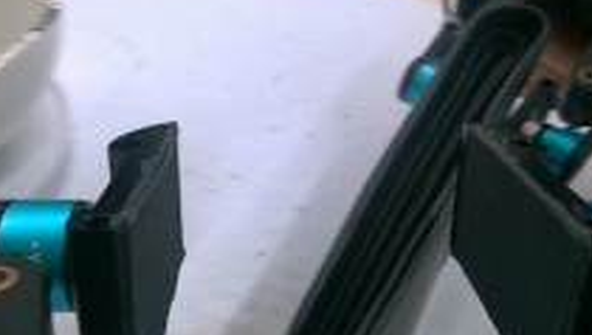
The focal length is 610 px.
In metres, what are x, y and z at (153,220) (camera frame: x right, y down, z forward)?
(-0.021, 0.008, 0.091)

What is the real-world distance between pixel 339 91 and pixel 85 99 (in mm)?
134

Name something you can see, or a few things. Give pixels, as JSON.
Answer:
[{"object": "wallet", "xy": [387, 251]}]

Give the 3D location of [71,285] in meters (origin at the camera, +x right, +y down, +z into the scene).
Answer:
(-0.030, 0.016, 0.081)

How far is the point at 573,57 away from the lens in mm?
205

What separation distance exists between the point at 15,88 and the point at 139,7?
198 mm

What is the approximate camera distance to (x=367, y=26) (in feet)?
1.35

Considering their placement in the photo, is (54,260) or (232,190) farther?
(232,190)

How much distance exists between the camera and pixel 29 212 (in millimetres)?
85

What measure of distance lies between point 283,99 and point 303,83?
0.02 meters

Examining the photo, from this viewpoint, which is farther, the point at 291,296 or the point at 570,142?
the point at 291,296

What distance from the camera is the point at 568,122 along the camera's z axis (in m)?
0.18

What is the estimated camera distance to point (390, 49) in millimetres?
391

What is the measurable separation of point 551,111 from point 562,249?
4.86 inches

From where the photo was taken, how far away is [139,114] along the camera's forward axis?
0.29 metres

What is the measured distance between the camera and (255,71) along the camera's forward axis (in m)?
0.34

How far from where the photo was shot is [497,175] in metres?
0.09

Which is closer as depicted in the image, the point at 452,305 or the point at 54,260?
the point at 54,260
